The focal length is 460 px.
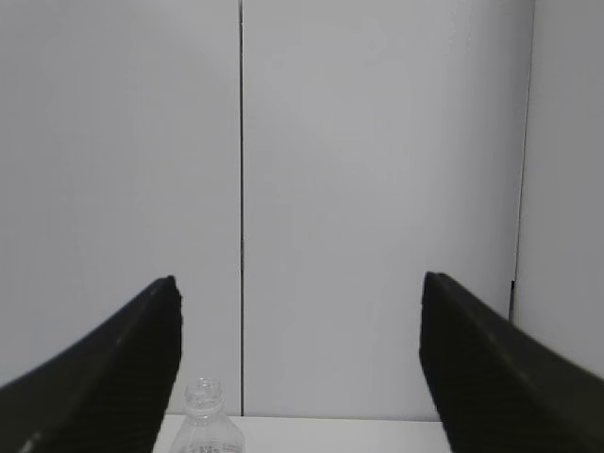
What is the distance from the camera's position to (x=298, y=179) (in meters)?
0.627

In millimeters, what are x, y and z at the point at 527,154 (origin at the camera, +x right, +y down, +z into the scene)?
(287, -71, 601)

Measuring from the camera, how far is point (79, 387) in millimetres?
75

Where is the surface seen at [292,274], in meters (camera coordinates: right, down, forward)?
(-0.017, 0.091, 0.652)

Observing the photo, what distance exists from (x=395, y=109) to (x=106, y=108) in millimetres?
380

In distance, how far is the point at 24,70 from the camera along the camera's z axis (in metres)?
0.604

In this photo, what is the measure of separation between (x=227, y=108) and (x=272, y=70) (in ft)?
0.249

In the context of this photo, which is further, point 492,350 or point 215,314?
point 215,314

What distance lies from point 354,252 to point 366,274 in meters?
0.036

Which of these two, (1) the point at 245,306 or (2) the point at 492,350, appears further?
(1) the point at 245,306

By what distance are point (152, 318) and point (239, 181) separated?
1.743 ft

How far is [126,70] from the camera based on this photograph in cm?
60.3

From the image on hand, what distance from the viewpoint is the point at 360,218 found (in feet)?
2.091

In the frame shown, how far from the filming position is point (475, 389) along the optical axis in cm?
9.1

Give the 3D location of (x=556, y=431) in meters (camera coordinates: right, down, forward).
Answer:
(0.036, 0.032, 0.067)

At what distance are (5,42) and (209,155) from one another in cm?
29.5

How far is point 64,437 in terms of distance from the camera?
6.7 cm

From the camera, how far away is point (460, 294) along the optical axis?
104 mm

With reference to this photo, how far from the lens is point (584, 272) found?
19.60 inches

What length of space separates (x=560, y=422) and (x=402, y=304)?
0.611 meters
